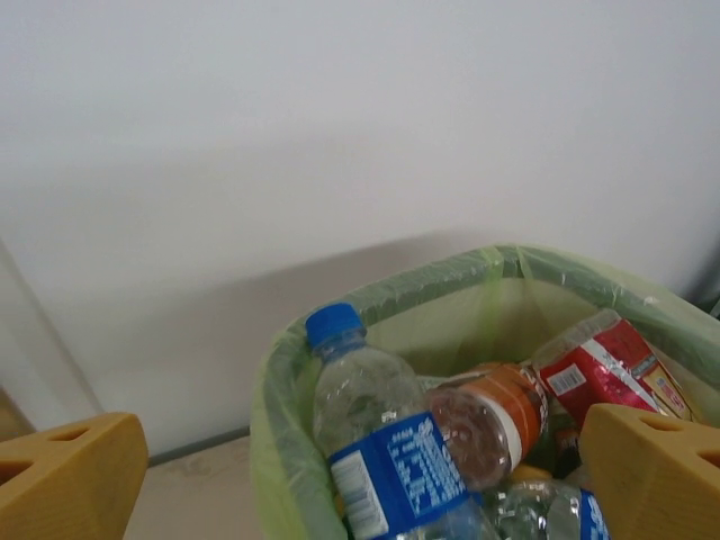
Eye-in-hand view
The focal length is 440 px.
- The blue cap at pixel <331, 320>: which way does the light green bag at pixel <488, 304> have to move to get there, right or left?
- Left
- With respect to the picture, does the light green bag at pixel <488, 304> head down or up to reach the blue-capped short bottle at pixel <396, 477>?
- Down
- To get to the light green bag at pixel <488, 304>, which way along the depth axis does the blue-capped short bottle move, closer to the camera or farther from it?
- Farther
